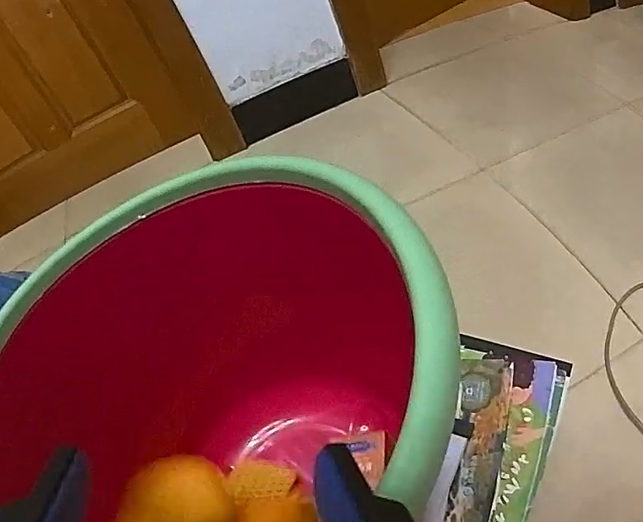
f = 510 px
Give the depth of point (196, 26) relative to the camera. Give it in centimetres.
Approximately 110.5cm
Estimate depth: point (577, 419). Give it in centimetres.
Approximately 63.6cm
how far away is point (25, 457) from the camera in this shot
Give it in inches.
Approximately 9.1in
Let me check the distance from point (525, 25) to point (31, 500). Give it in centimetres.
Approximately 183.6cm
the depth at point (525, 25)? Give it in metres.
Approximately 1.504m
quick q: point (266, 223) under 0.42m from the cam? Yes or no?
Yes
